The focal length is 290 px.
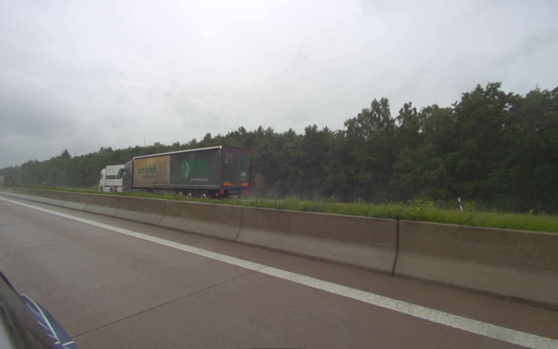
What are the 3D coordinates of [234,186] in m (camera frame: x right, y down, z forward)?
(-2.57, 0.81, 18.39)

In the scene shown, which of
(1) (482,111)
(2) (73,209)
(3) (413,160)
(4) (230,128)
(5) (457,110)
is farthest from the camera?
(3) (413,160)

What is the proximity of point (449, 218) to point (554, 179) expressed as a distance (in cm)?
3841

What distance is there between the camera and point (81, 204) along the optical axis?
1402 cm

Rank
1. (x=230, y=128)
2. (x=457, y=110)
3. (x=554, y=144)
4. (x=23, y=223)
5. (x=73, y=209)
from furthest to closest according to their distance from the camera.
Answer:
(x=457, y=110) → (x=554, y=144) → (x=230, y=128) → (x=73, y=209) → (x=23, y=223)

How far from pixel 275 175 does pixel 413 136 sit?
1601 inches

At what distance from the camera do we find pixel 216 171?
776 inches

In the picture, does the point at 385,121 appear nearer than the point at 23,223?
No

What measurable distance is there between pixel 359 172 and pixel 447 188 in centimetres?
1476

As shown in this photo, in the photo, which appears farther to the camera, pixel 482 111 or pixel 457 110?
pixel 457 110

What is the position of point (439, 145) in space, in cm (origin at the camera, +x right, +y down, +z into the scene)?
(2459, -408, 4331)

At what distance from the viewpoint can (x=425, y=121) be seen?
48.6 meters

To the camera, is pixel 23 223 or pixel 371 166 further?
pixel 371 166

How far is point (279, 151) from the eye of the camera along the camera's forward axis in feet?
64.5

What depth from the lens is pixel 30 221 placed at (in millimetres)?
10480

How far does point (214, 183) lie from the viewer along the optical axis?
65.2 feet

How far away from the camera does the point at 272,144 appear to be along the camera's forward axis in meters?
19.6

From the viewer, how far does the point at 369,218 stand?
190 inches

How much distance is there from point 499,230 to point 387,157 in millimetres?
51339

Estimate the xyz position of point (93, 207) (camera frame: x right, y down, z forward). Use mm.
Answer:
(-8142, 1470, 13002)

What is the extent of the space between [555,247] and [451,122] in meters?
47.0

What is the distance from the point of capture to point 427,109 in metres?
53.1

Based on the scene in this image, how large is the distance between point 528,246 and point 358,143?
54.4m
